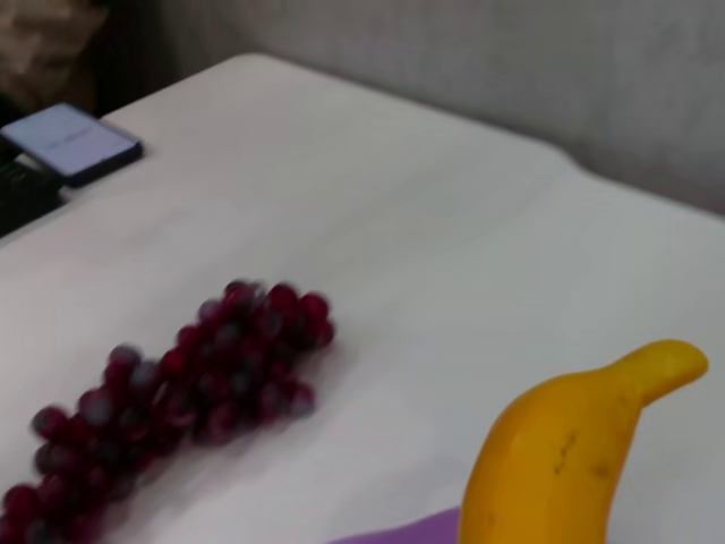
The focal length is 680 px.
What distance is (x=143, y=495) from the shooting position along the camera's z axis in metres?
0.334

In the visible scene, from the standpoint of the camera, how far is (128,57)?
0.943 meters

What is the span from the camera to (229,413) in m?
0.337

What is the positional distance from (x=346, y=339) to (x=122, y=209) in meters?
0.232

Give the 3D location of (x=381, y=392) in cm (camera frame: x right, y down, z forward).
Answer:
(0.6, 6.5, 37.4)

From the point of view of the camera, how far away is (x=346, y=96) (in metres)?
0.660

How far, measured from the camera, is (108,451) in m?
0.318

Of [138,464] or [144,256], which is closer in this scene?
[138,464]

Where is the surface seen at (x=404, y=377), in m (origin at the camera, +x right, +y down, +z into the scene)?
(0.019, 0.058, 0.381)

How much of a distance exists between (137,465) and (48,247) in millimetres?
234

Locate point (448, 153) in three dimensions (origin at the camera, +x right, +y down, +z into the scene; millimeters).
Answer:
(64, -99, 565)

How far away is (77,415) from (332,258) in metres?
0.199

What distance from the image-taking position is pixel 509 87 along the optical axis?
58.9 centimetres

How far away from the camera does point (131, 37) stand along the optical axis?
3.001ft

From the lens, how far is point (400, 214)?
50.4 centimetres

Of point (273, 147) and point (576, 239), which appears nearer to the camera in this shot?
point (576, 239)

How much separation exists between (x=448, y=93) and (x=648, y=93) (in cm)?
17.9

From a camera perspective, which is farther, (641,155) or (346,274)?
(641,155)

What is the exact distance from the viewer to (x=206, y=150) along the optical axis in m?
0.595

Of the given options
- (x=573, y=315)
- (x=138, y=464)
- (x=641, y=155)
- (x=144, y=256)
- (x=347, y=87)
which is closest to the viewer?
(x=138, y=464)

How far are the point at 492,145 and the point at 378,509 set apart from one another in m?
0.344

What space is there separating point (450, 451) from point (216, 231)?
0.248 metres

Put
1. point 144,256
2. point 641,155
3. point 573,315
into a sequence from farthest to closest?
point 641,155 > point 144,256 > point 573,315
